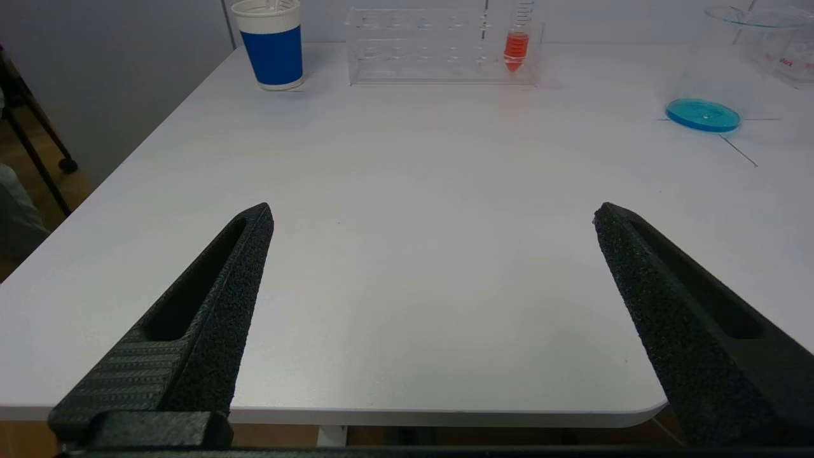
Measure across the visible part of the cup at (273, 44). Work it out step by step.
Physical size ≈ 6.5 cm
Edges: (244, 46), (300, 43)
Size in pixels = sqrt((300 - 244)^2 + (46 - 43)^2) = 56 px
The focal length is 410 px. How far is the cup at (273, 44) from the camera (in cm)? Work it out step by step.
Depth = focal length * physical size / size in pixels = 410 * 6.5 / 56 = 47.6 cm
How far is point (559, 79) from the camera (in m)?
0.538
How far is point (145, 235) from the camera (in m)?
0.312
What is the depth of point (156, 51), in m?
0.713
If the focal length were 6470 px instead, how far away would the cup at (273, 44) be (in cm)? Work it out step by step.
Depth = focal length * physical size / size in pixels = 6470 * 6.5 / 56 = 751.0 cm
